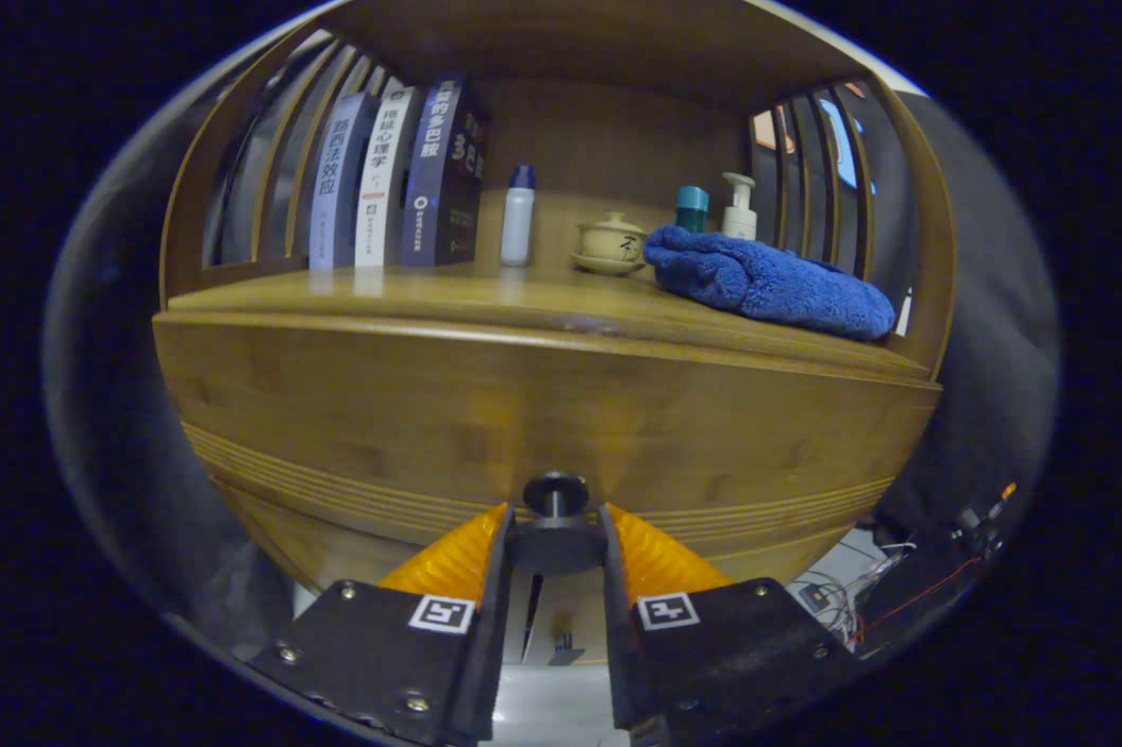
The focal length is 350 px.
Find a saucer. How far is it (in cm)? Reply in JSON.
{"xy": [610, 267], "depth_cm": 34.7}
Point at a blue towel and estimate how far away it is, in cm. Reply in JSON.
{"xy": [752, 281], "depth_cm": 16.6}
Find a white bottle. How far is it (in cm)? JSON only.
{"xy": [516, 224], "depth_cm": 33.7}
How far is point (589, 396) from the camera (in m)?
0.124
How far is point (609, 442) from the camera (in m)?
0.133
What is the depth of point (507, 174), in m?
0.384
